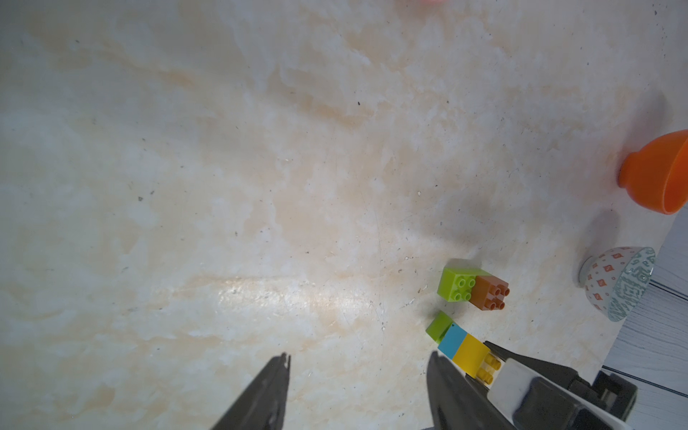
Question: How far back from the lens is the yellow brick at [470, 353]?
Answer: 9.4 inches

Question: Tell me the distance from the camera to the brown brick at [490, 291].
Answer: 10.3 inches

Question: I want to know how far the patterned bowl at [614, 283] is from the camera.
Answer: 13.5 inches

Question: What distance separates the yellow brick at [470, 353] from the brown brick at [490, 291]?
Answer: 2.6 inches

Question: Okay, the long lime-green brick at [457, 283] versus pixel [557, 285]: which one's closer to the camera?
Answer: the long lime-green brick at [457, 283]

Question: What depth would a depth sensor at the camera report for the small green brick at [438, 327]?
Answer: 11.3 inches

